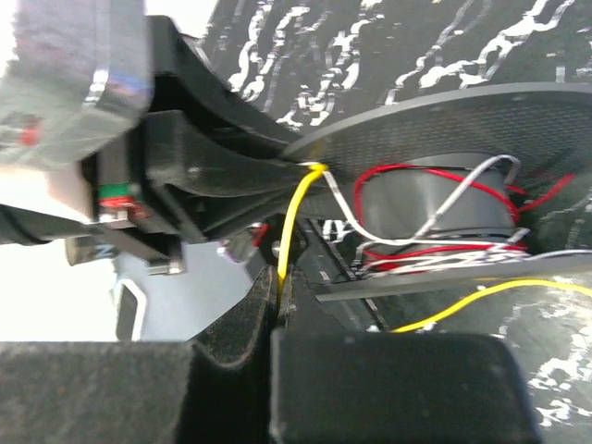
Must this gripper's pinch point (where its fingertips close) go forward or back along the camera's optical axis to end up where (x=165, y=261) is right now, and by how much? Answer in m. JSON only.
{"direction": "forward", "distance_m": 0.038}

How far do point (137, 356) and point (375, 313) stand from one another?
0.372m

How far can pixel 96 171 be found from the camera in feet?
0.377

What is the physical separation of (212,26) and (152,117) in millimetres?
521

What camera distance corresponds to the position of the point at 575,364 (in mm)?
265

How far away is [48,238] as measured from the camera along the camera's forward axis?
0.505ft

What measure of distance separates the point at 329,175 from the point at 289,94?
293mm

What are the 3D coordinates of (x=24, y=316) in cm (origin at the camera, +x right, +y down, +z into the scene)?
(-92.1, 32.2, 136.2)

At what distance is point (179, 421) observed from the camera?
3.2cm

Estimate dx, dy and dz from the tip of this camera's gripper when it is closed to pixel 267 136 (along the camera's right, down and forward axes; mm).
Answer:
(-7, -56, 23)

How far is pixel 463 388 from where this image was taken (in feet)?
0.101

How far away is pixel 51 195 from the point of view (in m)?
0.100

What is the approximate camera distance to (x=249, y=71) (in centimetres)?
51.3

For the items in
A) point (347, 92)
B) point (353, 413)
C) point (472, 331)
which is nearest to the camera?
point (353, 413)

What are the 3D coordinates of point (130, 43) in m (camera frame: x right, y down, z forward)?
(-0.028, -0.031, 0.069)

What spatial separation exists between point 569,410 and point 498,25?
0.921 ft

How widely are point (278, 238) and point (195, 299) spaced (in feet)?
0.761

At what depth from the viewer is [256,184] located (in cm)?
16.2

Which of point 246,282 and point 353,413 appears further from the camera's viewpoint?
point 246,282

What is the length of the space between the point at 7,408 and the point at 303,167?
6.37 inches

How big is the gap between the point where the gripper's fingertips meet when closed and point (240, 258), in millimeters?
397

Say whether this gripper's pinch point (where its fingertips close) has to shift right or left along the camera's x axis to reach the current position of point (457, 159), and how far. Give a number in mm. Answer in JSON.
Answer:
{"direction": "right", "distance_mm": 80}

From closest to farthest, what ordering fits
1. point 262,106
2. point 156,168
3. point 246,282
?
1. point 156,168
2. point 262,106
3. point 246,282

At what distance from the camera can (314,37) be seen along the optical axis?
16.94 inches

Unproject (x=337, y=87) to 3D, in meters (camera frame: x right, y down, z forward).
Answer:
(0.042, -0.137, 0.410)

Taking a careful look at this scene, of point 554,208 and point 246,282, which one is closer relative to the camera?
point 554,208

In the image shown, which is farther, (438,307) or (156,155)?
(438,307)
